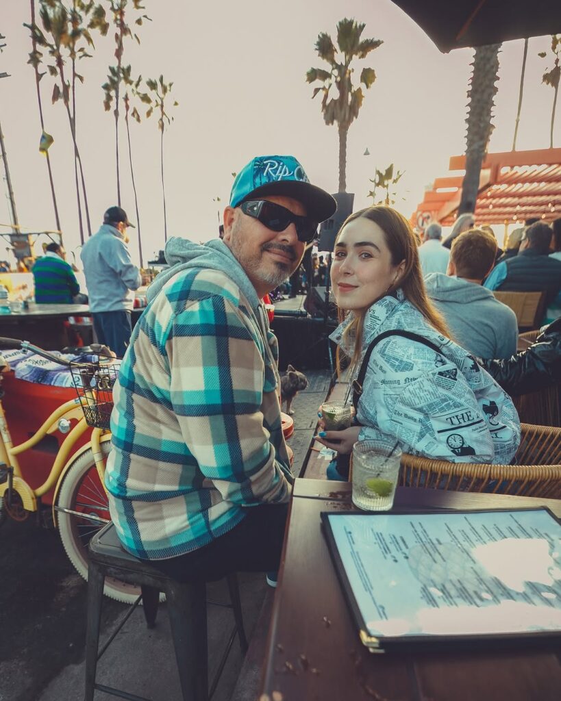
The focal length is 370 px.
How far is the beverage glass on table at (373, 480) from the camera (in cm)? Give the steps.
Edges: (375, 439), (375, 512)
Real span ≈ 21.3 cm
Span in pixels = 512 - 439 = 73 px
Distance from the camera = focal length · real span / span in pixels = 370 · 21.3 / 73 = 108.0 cm
